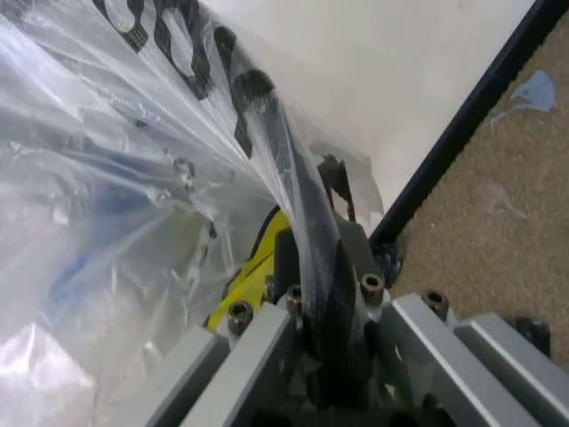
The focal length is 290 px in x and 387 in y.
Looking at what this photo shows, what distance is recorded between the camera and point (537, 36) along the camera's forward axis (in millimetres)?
408

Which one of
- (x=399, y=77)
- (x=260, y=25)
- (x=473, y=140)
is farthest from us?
(x=473, y=140)

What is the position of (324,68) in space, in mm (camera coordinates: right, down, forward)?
(54, -136, 361)

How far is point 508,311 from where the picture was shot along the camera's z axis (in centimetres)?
38.1

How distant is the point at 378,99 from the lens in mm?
398

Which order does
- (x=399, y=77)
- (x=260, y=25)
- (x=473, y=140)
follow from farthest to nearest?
1. (x=473, y=140)
2. (x=399, y=77)
3. (x=260, y=25)

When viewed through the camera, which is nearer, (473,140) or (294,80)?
(294,80)

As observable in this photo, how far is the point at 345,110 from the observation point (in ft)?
1.300

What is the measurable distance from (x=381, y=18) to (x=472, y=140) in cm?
23.5

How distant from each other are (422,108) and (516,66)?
14.5cm

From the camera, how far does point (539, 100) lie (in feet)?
1.316

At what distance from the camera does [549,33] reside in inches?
16.01

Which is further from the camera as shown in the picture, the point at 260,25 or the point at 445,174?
the point at 445,174

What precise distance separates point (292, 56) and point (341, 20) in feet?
0.213

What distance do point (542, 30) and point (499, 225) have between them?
0.214m

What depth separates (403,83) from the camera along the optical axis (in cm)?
39.6

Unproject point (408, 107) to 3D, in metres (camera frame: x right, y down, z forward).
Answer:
(0.183, -0.116, 0.416)

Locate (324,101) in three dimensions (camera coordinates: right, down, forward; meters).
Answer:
(0.057, -0.112, 0.384)

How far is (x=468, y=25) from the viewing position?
0.382 m

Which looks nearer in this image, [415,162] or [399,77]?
[399,77]

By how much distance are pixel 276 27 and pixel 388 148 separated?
8.72 inches

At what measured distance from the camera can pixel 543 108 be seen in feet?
1.296

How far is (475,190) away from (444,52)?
6.63 inches
